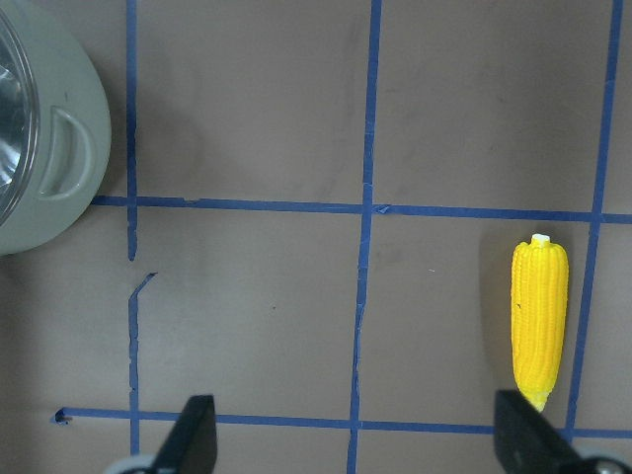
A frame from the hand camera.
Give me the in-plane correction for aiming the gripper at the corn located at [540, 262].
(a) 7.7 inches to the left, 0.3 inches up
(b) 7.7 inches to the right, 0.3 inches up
b
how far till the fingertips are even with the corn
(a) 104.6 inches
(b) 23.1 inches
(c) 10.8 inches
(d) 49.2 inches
c
